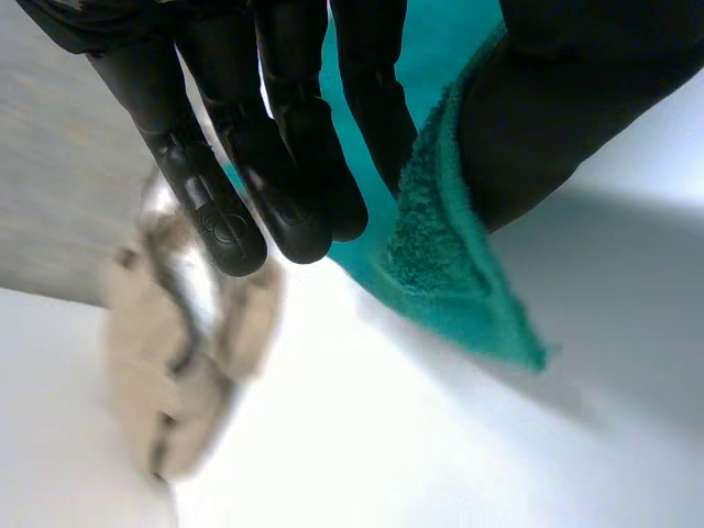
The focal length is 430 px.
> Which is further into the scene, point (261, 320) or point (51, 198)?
point (51, 198)
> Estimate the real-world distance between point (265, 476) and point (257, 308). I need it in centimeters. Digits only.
12.2
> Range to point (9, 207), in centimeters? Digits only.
61.9
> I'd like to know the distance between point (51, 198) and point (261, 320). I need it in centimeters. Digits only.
51.1
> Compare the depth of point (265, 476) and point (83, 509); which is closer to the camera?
point (265, 476)
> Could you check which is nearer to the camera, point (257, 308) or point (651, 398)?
point (651, 398)
